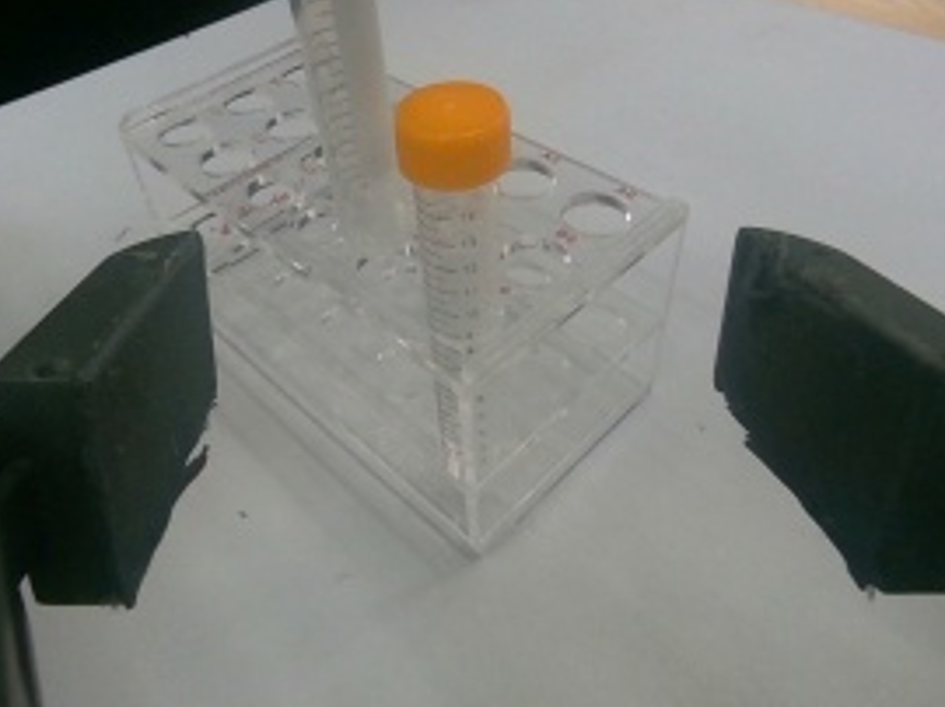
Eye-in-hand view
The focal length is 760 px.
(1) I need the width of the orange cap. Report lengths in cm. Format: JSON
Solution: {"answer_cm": 1.9}
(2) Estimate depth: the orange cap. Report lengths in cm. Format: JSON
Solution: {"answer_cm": 13.3}
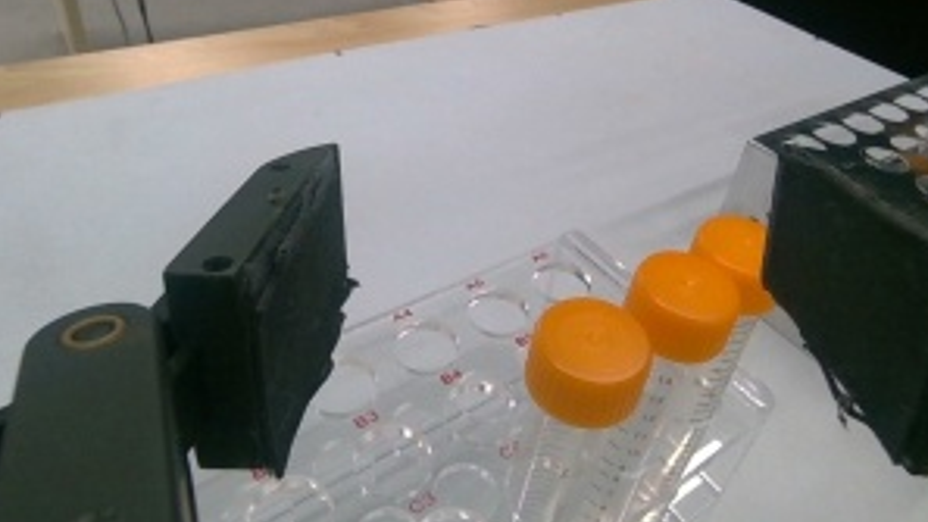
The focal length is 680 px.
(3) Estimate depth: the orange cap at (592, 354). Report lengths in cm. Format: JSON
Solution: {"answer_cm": 11.3}
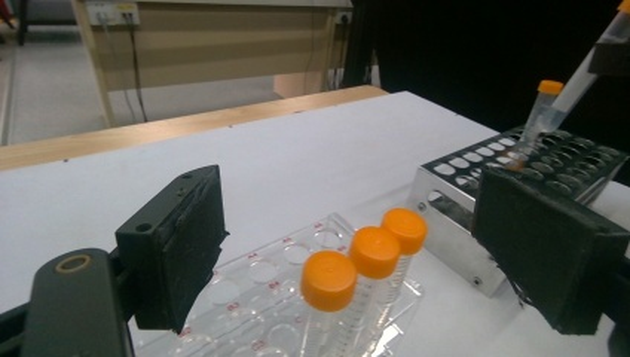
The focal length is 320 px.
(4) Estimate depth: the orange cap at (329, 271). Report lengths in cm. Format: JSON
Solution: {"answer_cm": 11.9}
